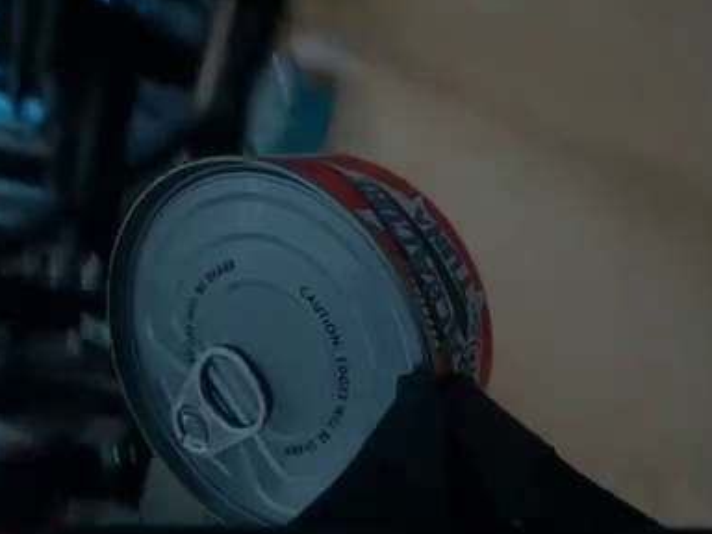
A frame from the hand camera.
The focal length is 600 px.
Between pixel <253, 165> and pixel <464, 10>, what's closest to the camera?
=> Should be pixel <253, 165>.
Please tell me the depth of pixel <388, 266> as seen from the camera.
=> Looks like 105 mm.
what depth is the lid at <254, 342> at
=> Close to 122 mm.
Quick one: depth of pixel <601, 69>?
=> About 258 mm from the camera.
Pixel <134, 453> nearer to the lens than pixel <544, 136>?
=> nope
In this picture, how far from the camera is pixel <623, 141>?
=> It's about 244 mm away.
